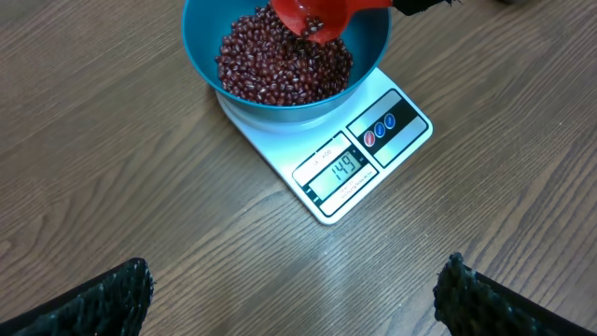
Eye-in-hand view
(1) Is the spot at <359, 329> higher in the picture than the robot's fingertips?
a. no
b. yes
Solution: a.
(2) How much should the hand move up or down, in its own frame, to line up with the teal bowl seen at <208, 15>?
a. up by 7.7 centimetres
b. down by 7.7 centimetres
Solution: a.
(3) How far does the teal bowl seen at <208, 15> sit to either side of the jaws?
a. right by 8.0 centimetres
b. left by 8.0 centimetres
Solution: b.
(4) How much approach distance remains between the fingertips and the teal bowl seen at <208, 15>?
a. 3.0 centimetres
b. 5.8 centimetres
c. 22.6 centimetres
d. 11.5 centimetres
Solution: c.
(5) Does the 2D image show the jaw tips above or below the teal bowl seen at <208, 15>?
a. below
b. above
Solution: a.
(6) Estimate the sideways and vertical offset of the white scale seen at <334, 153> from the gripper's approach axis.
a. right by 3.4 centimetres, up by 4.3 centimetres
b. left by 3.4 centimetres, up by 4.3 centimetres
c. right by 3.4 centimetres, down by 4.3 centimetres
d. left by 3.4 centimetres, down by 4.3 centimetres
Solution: c.
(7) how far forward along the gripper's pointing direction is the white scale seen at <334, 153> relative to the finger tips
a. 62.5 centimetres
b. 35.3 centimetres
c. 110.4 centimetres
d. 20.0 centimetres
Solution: d.
